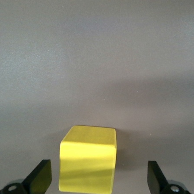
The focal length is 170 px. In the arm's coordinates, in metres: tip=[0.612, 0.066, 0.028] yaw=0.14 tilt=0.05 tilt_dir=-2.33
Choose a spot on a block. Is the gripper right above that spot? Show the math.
Block: at (88, 159)
Going straight down, the gripper lands at: (101, 165)
Error right in the picture ~ -0.009 m
Error up in the picture ~ 0.014 m
Picture right, in the arm's axes = (cos(yaw), sin(yaw)) = (cos(0.14), sin(0.14)) = (0.990, 0.140)
Picture up, in the arm's axes = (-sin(yaw), cos(yaw)) = (-0.140, 0.990)
Move = error right * picture right + error up * picture up = -0.009 * (0.990, 0.140) + 0.014 * (-0.140, 0.990) = (-0.011, 0.013) m
New position = tip + move = (0.612, 0.066) + (-0.011, 0.013) = (0.601, 0.079) m
Length of the move = sqrt((-0.011)**2 + 0.013**2) = 0.017 m
Lined up (within 0.02 m)? 0.017 < 0.02, so yes
